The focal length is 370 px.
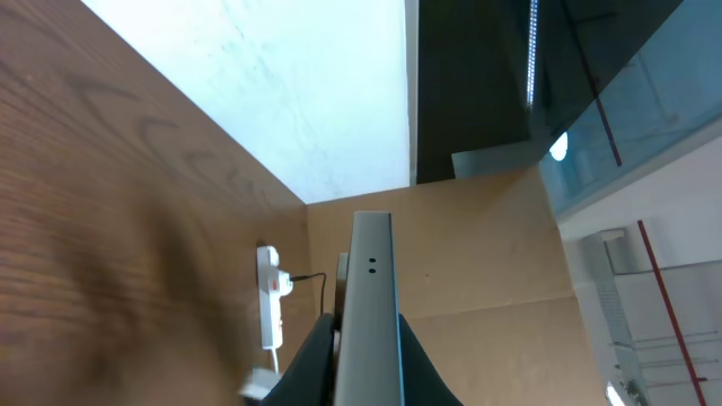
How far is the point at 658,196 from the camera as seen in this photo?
210.2cm

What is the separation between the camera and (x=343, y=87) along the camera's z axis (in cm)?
63.6

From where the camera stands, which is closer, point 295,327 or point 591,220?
point 295,327

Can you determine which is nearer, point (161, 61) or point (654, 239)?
point (161, 61)

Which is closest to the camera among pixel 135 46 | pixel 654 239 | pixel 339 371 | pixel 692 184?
pixel 339 371

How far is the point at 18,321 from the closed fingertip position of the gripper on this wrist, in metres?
0.336

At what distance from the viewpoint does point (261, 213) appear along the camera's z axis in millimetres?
839

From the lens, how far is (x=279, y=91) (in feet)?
2.029

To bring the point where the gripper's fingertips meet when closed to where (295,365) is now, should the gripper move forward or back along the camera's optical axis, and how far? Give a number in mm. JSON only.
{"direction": "back", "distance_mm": 29}

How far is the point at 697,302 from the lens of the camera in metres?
2.563

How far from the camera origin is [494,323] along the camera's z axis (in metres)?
1.049

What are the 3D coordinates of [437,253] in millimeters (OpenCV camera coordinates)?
(225, 153, 1128)

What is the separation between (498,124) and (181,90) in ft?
2.352

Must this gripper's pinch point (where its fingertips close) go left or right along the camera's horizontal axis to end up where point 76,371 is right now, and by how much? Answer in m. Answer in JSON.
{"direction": "left", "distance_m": 0.257}

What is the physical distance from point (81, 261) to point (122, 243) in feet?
0.186

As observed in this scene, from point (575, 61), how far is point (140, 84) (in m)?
0.767

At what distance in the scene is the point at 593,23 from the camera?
2.058ft

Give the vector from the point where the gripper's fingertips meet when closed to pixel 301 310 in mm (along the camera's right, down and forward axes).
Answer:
(-172, 265, 924)

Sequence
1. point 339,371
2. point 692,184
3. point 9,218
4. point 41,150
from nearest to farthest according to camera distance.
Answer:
point 339,371
point 9,218
point 41,150
point 692,184

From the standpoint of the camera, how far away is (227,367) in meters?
0.581

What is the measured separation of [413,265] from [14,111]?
3.203 ft

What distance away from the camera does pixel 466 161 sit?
1.114 meters

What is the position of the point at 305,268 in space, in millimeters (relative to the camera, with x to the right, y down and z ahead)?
(-180, 202, 1128)

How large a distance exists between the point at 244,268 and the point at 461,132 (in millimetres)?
612

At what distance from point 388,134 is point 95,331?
64.2cm

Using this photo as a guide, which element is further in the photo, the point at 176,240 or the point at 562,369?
the point at 562,369

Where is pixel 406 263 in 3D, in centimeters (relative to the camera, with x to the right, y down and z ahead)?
(13.3, 18.6, 113.8)
